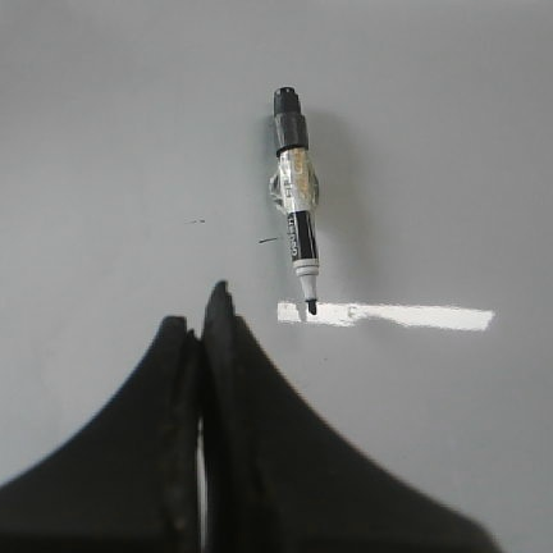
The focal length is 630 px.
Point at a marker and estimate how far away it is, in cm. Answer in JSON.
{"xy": [297, 178], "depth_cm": 36.7}
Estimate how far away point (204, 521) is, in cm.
19.8
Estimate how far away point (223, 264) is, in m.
0.383
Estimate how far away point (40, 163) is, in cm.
39.8
